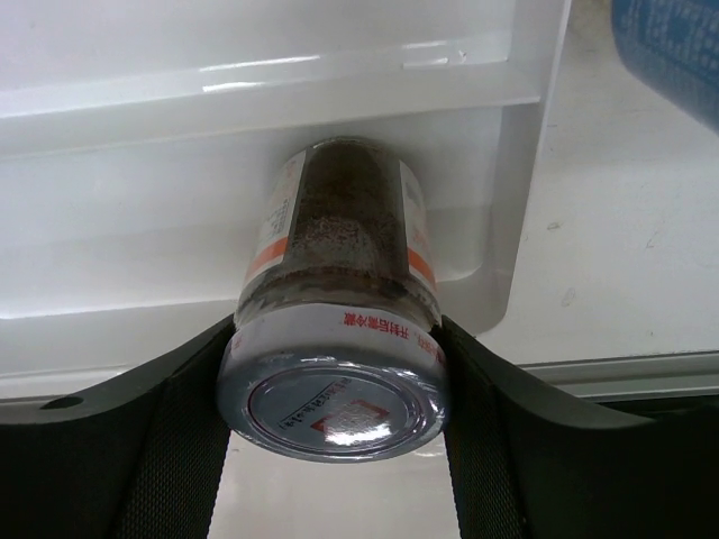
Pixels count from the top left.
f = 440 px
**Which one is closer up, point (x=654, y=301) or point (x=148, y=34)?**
point (x=148, y=34)

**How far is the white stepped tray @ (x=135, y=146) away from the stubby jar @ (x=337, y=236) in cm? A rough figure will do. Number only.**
10

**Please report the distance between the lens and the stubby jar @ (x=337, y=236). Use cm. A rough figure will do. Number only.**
13

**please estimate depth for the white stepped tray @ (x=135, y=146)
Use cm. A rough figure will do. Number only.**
17

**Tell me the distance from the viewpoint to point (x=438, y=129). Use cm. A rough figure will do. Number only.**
16

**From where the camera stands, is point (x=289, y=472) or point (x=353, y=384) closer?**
point (x=353, y=384)

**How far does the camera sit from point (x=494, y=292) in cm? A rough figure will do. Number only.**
21

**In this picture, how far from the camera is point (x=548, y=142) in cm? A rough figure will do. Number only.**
17

